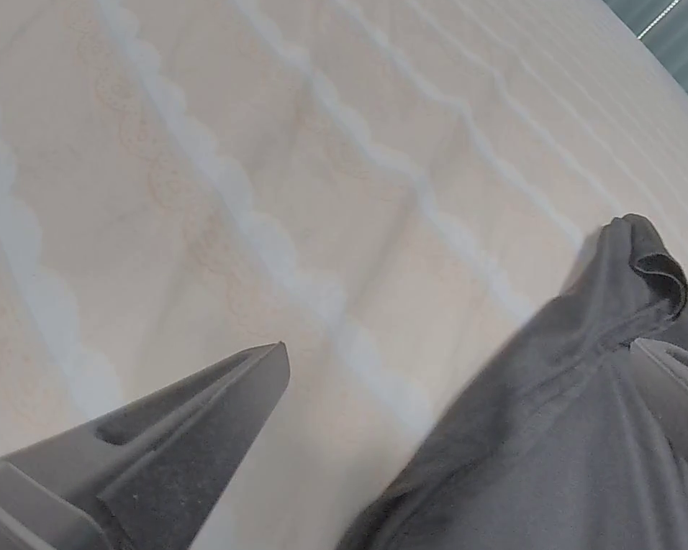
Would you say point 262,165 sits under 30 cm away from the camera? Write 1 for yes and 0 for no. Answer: 1
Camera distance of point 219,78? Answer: 16.7 cm
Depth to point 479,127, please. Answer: 22.3 cm
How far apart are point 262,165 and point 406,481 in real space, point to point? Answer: 13.4 cm
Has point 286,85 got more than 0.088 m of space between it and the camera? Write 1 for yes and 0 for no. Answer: 1
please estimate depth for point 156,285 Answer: 12.9 cm
